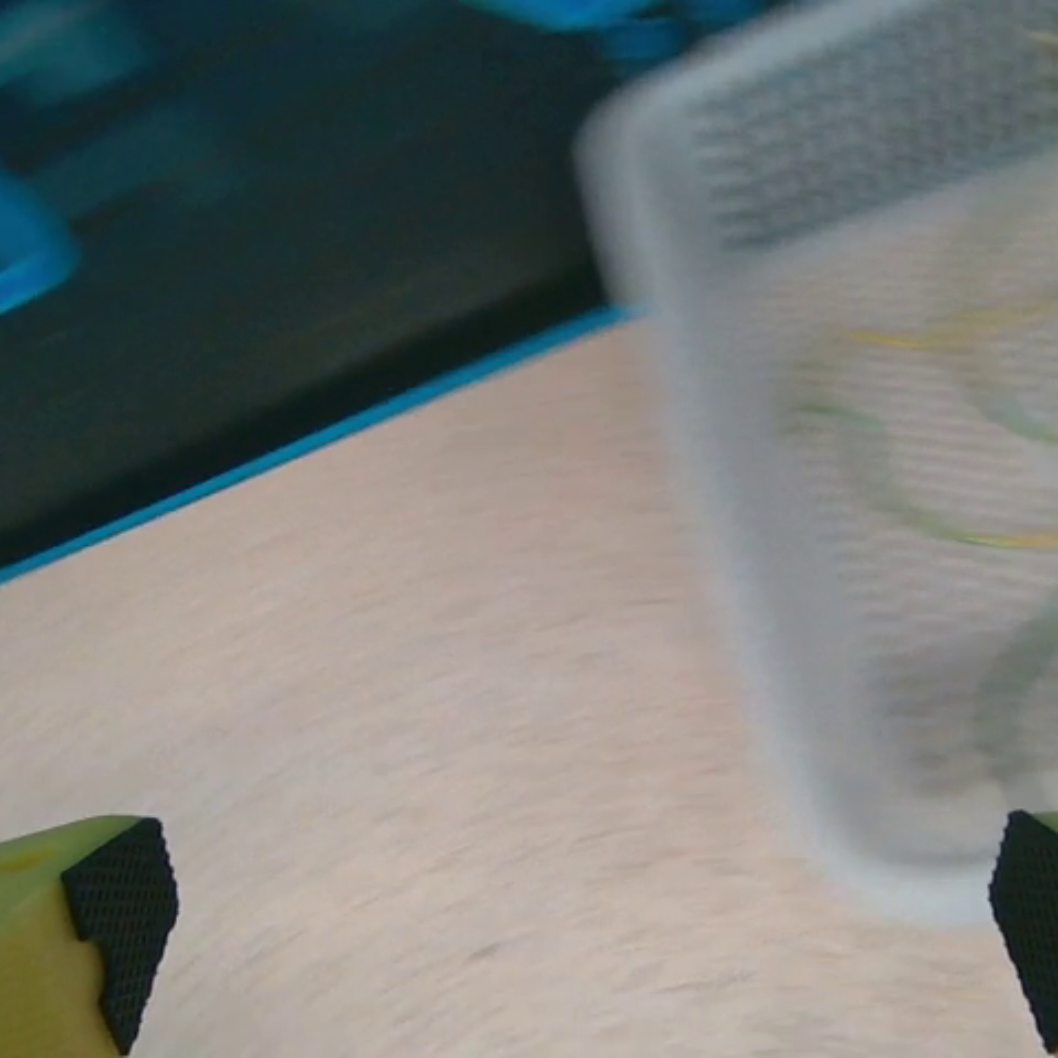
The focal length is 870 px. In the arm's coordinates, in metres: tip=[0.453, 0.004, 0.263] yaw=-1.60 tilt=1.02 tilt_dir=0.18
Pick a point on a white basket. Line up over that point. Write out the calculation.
White basket: at (787, 186)
Going straight down, the gripper lands at: (812, 977)
Error right in the image ≈ 0.040 m (measured parallel to the ground, though from here the point appears left of the landing spot)
Error up in the image ≈ 0.331 m
Image right, in the arm's axes = (cos(yaw), sin(yaw)) = (cos(-1.60), sin(-1.60)) = (-0.029, -1.000)
Image up, in the arm's axes = (-sin(yaw), cos(yaw)) = (1.000, -0.029)
Move = error right × image right + error up × image up = 0.040 × (-0.029, -1.000) + 0.331 × (1.000, -0.029) = (0.330, -0.050) m
New position = tip + move = (0.453, 0.004) + (0.330, -0.050) = (0.783, -0.046) m
Distance to move = √(0.330² + (-0.050)²) = 0.334 m
Lined up before the move (within 0.02 m)? 0.334 ≥ 0.02, so no
